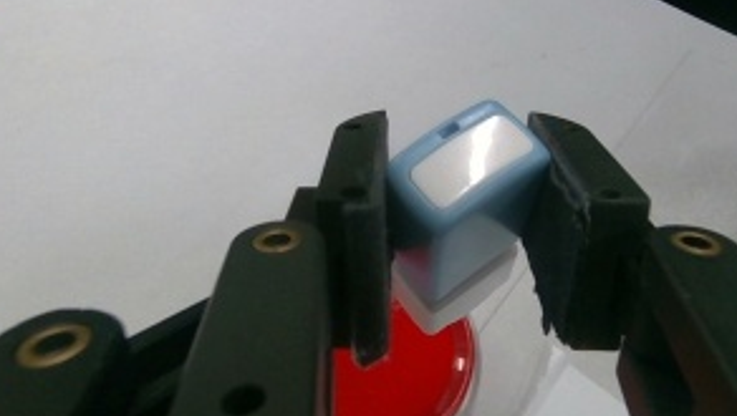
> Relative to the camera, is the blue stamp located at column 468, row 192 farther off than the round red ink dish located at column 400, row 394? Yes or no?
No
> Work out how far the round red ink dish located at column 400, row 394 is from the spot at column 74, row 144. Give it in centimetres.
16.7 centimetres
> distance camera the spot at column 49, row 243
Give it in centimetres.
20.2 centimetres
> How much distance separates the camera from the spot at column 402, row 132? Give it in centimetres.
27.0 centimetres
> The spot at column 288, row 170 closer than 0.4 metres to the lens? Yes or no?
Yes
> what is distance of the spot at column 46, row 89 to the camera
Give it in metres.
0.252 metres
